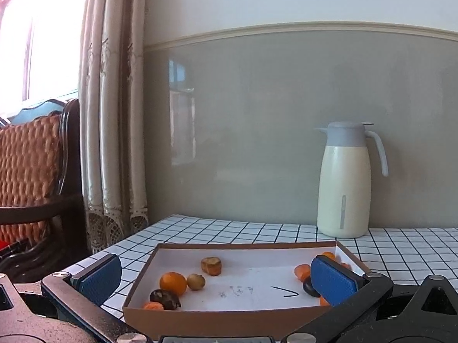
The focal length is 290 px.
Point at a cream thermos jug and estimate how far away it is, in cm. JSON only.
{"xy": [344, 181], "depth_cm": 62.4}
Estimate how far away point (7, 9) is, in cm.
136.6
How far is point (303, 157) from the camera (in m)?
0.77
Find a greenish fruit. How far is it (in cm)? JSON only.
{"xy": [196, 281], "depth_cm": 42.5}
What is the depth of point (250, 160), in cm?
82.0
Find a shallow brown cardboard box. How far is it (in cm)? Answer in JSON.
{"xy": [217, 318], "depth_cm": 29.6}
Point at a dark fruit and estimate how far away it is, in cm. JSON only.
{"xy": [164, 299], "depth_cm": 36.2}
